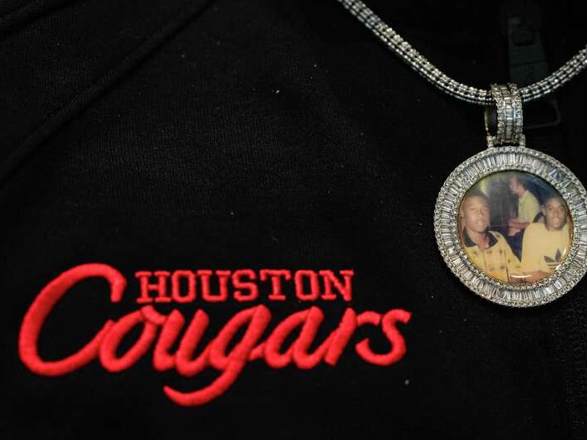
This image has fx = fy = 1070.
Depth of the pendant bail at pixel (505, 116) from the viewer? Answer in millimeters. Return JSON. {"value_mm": 271}
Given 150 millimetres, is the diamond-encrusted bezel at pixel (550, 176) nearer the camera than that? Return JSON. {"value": false}
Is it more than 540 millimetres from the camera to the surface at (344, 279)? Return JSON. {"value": false}
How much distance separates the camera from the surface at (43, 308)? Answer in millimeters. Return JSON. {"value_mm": 248}
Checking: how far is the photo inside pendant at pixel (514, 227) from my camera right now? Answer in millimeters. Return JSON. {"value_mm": 265}
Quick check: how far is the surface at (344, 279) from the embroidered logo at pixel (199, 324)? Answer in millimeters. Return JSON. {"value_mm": 36}
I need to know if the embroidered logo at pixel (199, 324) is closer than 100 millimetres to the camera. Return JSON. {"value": false}
